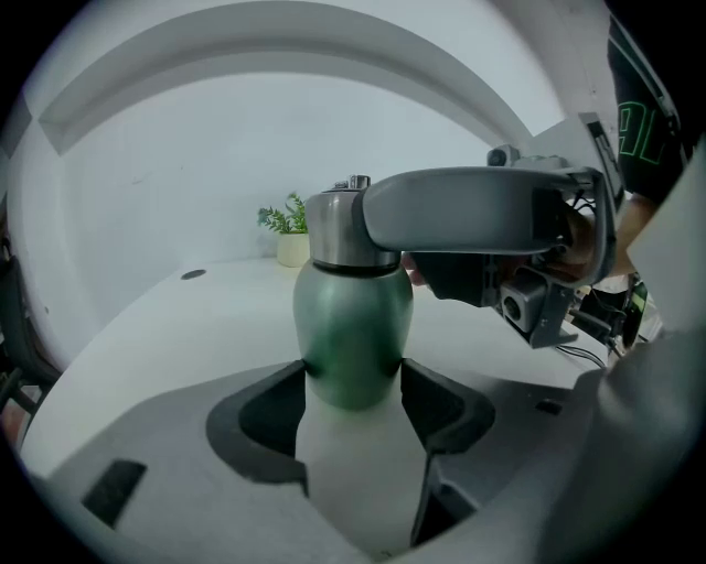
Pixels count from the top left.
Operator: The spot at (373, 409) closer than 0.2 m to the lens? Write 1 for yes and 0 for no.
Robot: 1
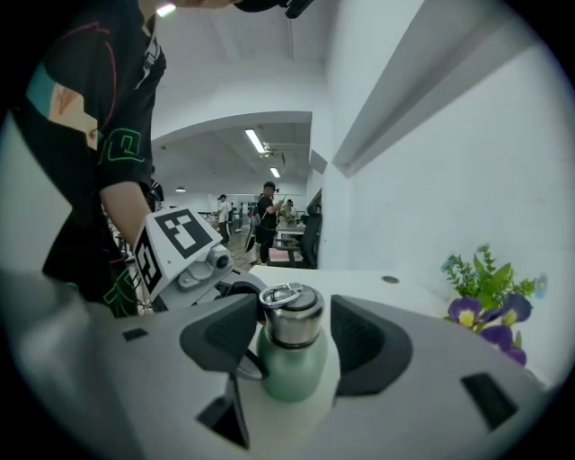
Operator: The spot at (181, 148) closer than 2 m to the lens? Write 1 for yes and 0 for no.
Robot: 0
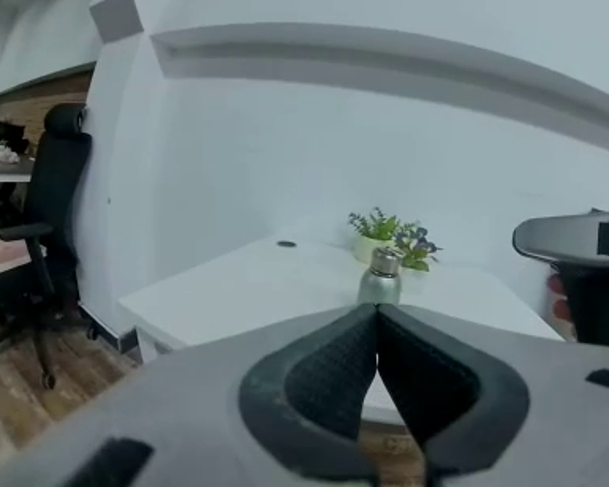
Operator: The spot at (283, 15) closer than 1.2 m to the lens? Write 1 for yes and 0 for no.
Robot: 1
